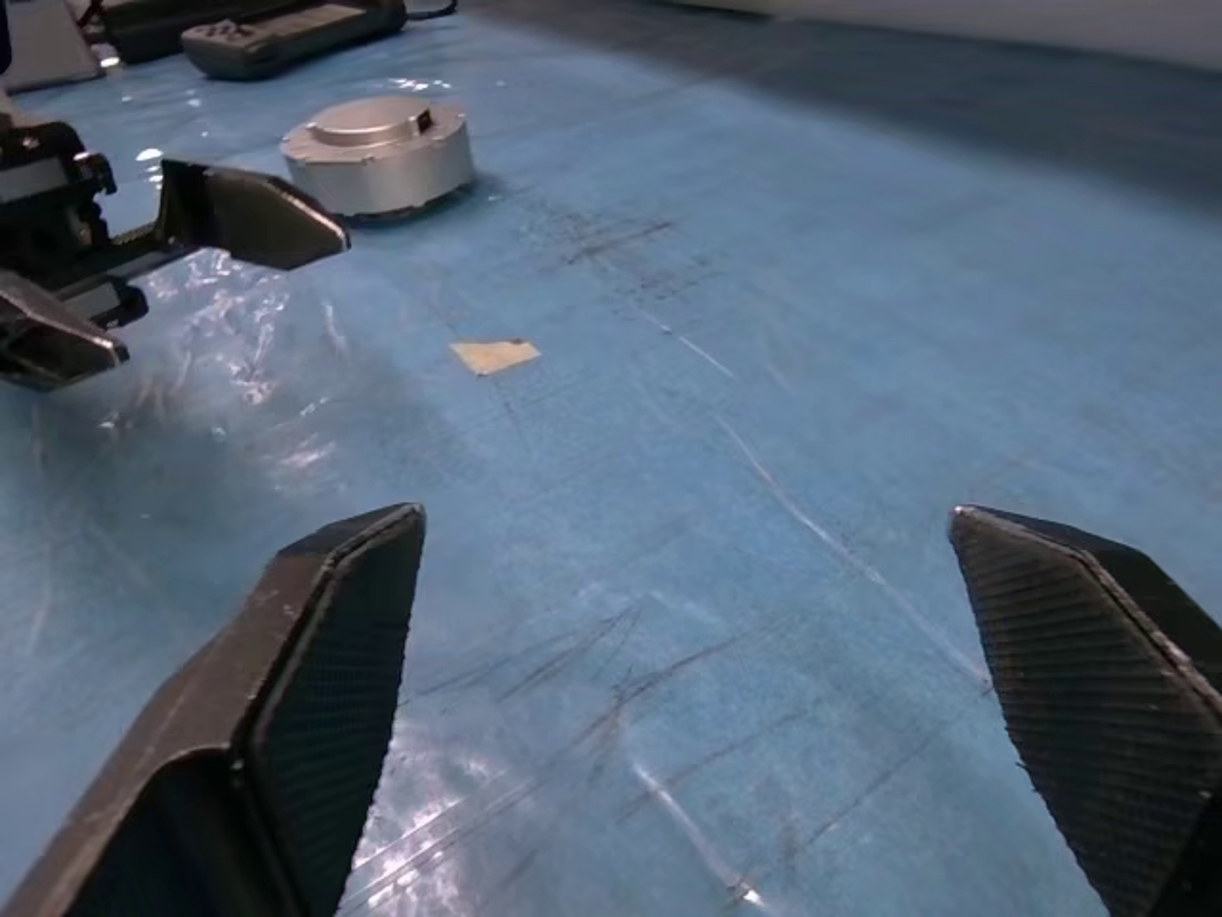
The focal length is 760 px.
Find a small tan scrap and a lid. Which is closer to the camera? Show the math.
Small tan scrap: pixel (493, 352), depth ≈ 27.3 cm
Lid: pixel (379, 151), depth ≈ 35.6 cm
Compare the depths: 27.3 < 35.6
Closer: small tan scrap
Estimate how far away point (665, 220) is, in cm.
34.3
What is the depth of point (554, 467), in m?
0.225
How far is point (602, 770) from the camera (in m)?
0.155
